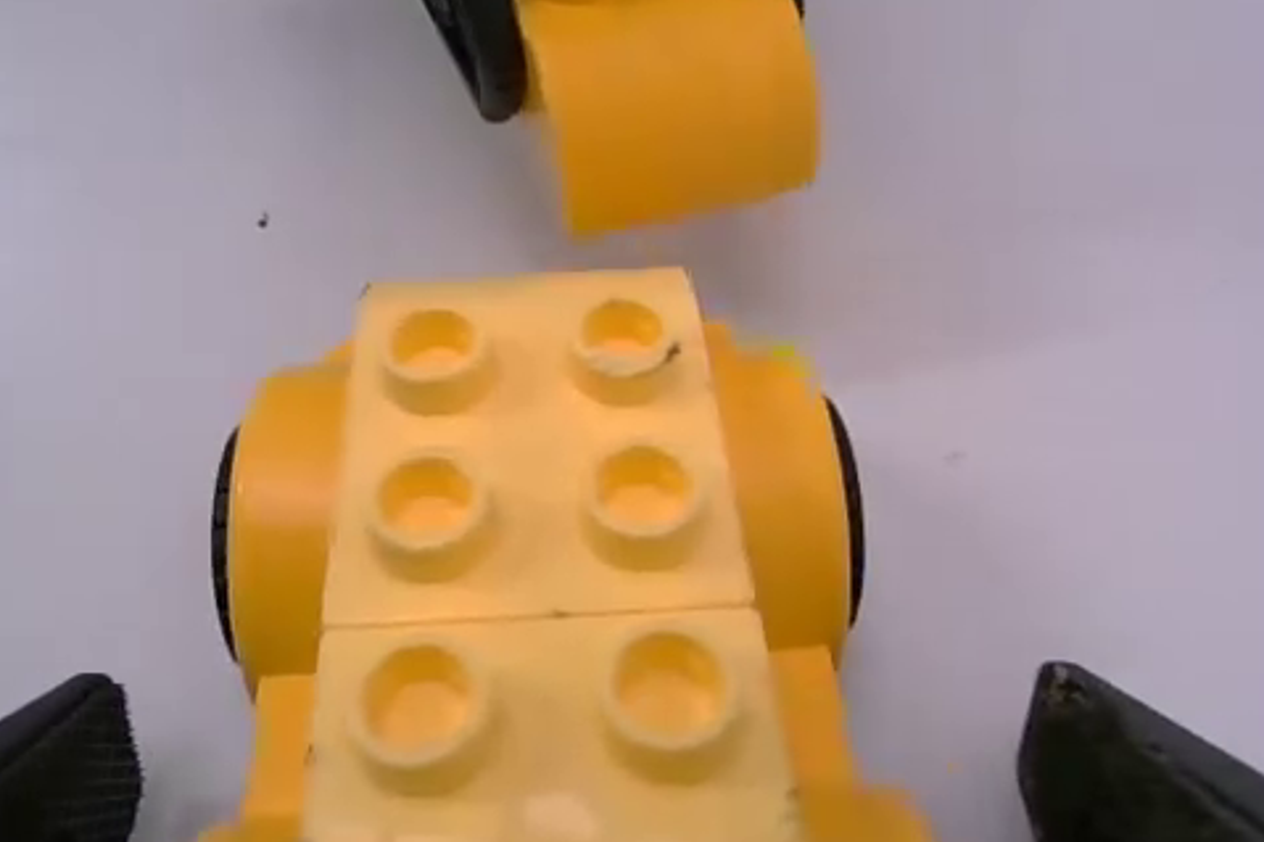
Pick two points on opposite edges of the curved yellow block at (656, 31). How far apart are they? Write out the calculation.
Actual size ≈ 3.3 cm
Opposite edges: (528, 55), (795, 7)
Size in the image = sqrt((795 - 528)^2 + (55 - 7)^2) = 271 px
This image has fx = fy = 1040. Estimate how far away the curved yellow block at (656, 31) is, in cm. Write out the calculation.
Distance from the camera = focal length * actual size / size in the image = 1040 * 3.3 / 271 = 12.7 cm
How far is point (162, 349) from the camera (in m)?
0.147
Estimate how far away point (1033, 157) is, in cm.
17.4
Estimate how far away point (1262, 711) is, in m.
0.108
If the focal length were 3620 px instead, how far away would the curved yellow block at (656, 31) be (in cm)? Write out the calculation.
Distance from the camera = focal length * actual size / size in the image = 3620 * 3.3 / 271 = 44.1 cm
